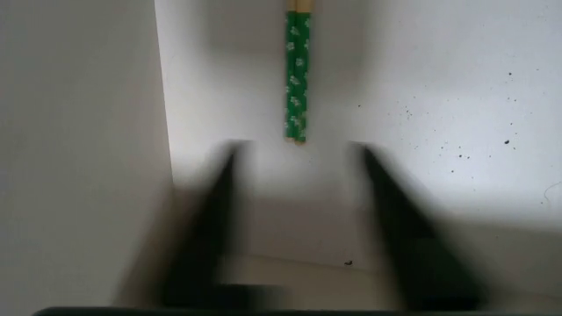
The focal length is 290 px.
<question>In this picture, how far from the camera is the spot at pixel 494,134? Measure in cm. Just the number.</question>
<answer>16.7</answer>
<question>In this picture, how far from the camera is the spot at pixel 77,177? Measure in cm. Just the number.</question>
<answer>13.0</answer>
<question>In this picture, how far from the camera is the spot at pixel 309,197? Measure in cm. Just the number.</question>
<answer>20.0</answer>
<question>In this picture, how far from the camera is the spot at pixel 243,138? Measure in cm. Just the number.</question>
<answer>19.0</answer>
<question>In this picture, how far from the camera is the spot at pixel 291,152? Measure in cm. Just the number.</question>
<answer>19.0</answer>
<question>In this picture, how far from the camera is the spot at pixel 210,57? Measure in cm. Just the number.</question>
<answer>17.3</answer>
